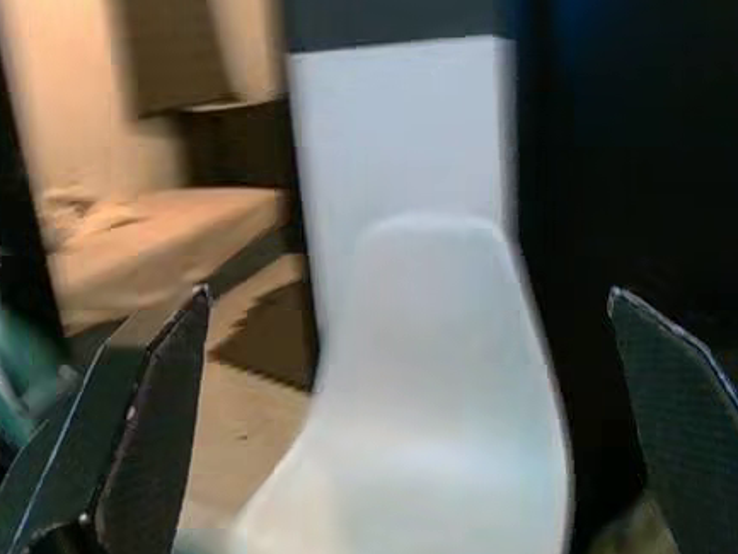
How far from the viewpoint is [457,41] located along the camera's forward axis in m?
0.96

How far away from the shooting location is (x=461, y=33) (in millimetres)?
951

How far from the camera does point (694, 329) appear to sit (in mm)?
91

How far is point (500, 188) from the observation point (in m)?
0.99

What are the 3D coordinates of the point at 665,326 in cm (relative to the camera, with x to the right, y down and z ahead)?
(4.1, 0.7, 9.5)

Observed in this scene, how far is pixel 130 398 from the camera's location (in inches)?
3.08

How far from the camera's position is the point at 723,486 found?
0.270ft

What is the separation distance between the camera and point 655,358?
0.324 feet

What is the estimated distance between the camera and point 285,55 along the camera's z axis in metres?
1.06

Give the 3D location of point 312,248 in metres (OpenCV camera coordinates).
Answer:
(-0.093, -0.050, 1.119)

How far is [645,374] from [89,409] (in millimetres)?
76

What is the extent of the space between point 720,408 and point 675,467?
0.053 ft

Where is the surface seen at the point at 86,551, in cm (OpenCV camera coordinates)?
(-2.8, 2.6, 6.8)

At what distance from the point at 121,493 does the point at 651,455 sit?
0.07 m

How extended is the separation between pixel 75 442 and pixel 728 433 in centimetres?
7.3

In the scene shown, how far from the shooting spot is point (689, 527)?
92 millimetres
